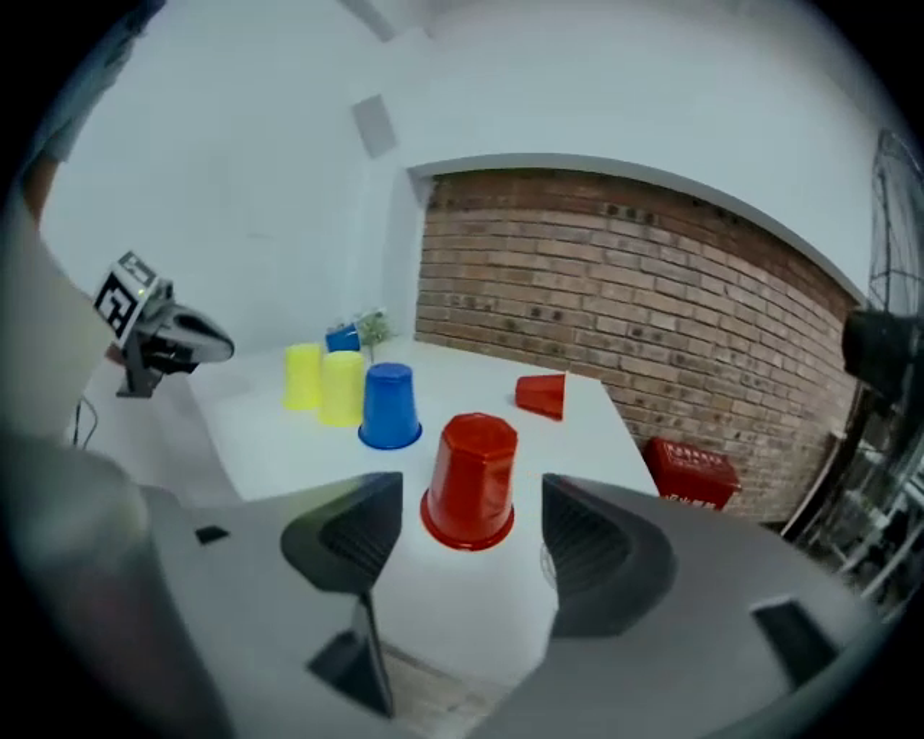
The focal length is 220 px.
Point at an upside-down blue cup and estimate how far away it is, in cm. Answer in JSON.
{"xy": [389, 404], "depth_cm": 20.4}
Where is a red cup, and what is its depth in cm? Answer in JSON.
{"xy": [471, 481], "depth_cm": 10.9}
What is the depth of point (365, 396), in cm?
20.5
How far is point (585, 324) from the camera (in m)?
0.707
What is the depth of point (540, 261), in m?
0.713
